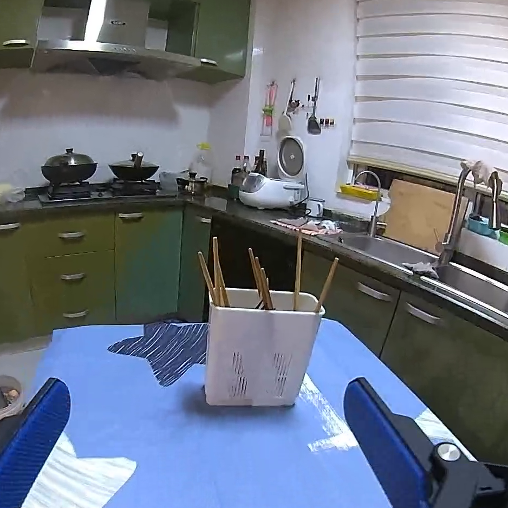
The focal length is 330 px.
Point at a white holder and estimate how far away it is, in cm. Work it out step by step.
Location: (258, 350)
Opposite edges: (207, 346), (311, 352)
Span in the image = sqrt((311 - 207)**2 + (352 - 346)**2) = 104 px
Physical span ~ 13.5 cm
Distance from the camera = focal length * physical span / span in the image = 330 * 13.5 / 104 = 42.8 cm
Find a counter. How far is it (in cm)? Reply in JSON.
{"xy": [188, 477], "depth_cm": 33.2}
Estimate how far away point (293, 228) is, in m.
1.250
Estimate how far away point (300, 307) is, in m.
0.446
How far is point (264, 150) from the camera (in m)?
1.847
